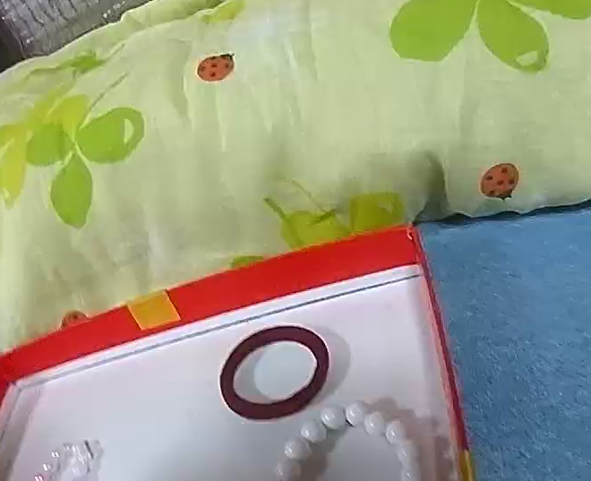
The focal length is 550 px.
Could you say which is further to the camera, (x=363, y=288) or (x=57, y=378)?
(x=57, y=378)

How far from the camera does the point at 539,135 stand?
22.7 centimetres

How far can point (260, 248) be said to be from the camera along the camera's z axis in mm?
280

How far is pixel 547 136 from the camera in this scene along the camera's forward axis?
0.745ft

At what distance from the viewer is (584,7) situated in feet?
0.728

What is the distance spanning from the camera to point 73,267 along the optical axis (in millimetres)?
305

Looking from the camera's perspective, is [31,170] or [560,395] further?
[31,170]

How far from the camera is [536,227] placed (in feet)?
0.839

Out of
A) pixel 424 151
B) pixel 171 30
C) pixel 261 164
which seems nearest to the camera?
pixel 424 151

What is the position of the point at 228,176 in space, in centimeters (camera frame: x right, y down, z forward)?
(-3.2, -3.1, 26.4)

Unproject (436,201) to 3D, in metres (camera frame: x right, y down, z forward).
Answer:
(0.065, -0.019, 0.254)

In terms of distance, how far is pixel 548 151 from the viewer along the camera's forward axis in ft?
0.753

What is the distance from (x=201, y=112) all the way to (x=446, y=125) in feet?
0.375

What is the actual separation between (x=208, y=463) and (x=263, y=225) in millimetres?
118

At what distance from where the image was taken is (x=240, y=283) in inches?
10.36

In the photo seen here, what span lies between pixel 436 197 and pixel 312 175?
0.189 ft

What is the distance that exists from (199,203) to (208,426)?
11.0 cm

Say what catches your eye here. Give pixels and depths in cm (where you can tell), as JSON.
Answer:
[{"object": "red-rimmed white tray", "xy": [223, 295], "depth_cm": 26.7}, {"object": "maroon ring", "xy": [274, 372]}]
